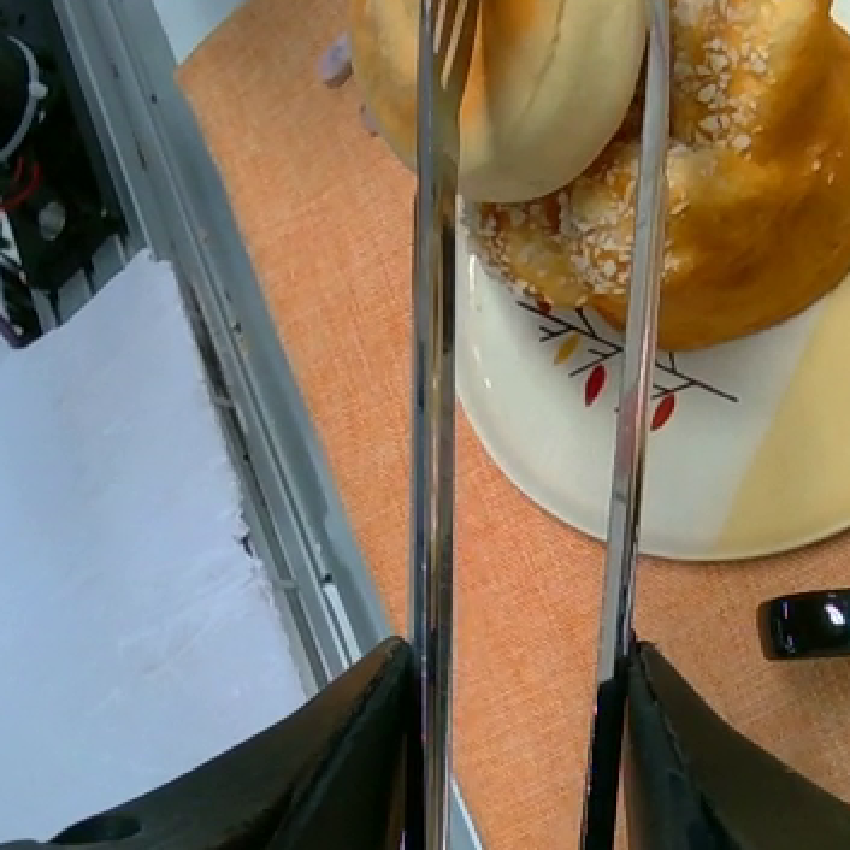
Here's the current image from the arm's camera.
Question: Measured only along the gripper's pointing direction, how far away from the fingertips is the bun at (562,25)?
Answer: Estimated 115 mm.

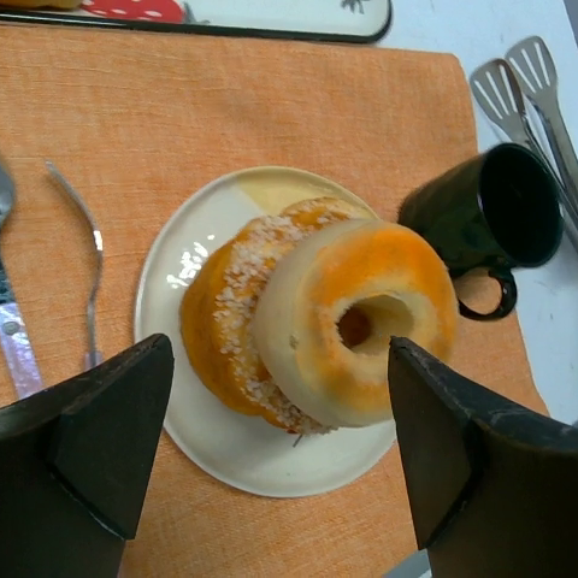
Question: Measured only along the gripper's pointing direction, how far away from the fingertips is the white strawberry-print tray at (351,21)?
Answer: Estimated 340 mm.

